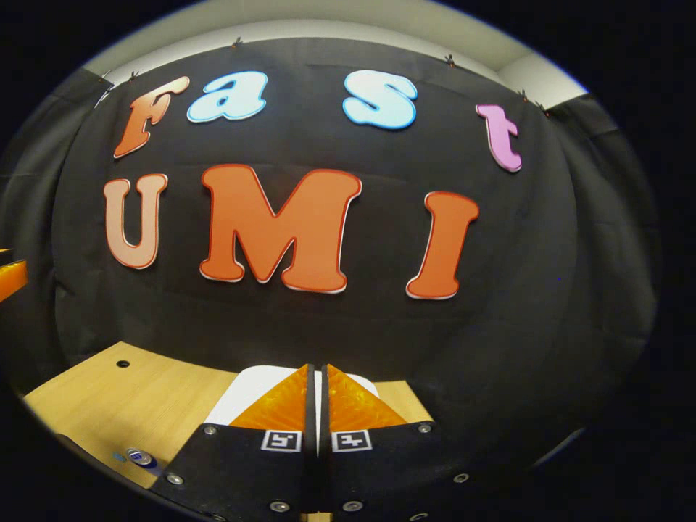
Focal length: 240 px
Along the camera's viewing axis, point (x=329, y=229) is 513 mm out.
The camera is separated from point (x=293, y=222) by 499 mm.
The distance between the camera and point (x=204, y=201) comes out to 463 mm.
By my estimate, point (x=342, y=359) is 627 mm from the camera.
The estimated depth of point (x=353, y=262) from the camera is 547 mm.
The range from the camera to point (x=161, y=184) is 432 mm.
Seen from the camera, point (x=272, y=293) lies at a depth of 542 mm.
